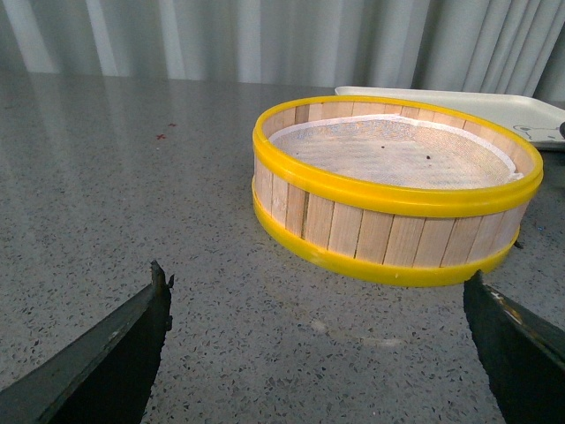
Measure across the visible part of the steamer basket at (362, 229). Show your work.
Real size ≈ 17.9 cm
Edge pixels: (254, 173), (525, 209)
Size in pixels = sqrt((525 - 254)^2 + (209 - 173)^2) = 273 px
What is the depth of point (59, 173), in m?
0.336
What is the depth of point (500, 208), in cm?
20.2
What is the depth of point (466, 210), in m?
0.194
